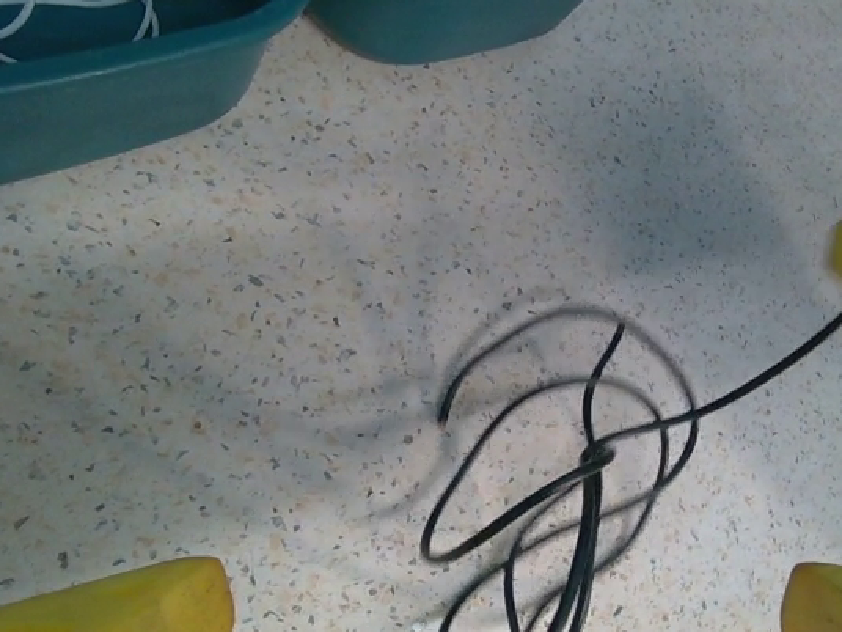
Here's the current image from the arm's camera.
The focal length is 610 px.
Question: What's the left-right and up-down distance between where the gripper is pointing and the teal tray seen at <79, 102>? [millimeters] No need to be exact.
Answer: 101 to the left; 64 up

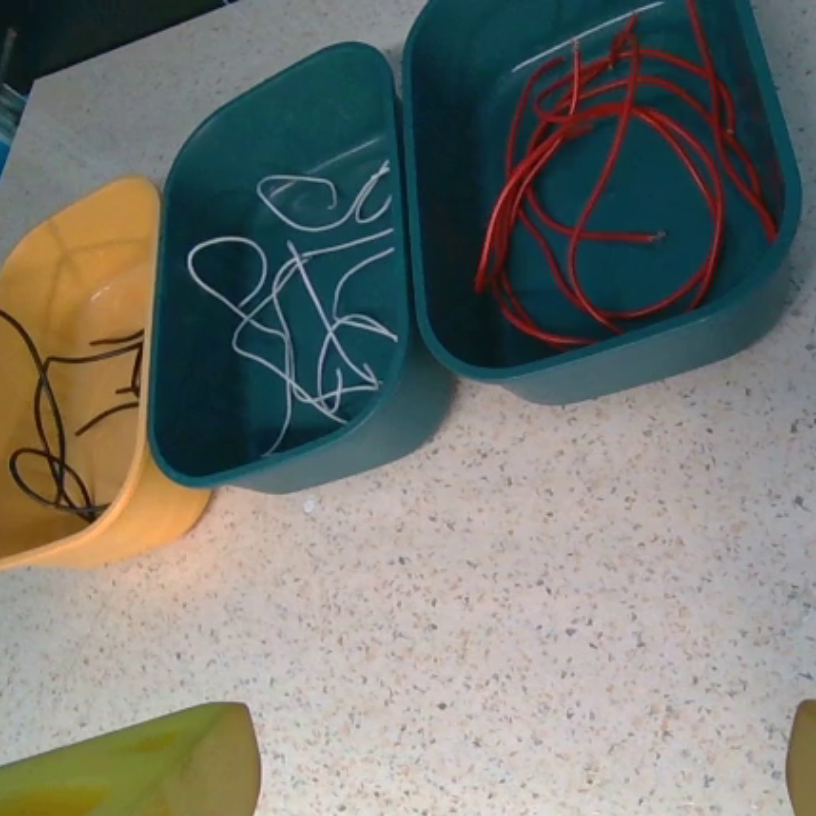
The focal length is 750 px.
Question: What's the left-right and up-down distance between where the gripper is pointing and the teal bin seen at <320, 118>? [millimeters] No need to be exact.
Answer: 119 to the left; 61 up

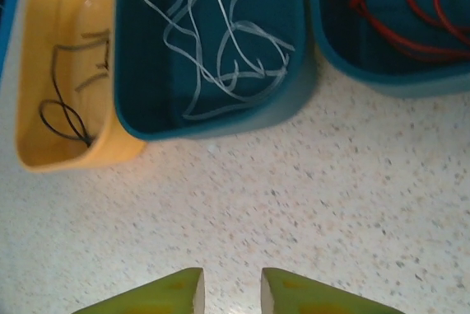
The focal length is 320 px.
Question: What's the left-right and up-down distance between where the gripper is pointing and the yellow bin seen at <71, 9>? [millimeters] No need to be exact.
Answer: 202 to the left; 70 up

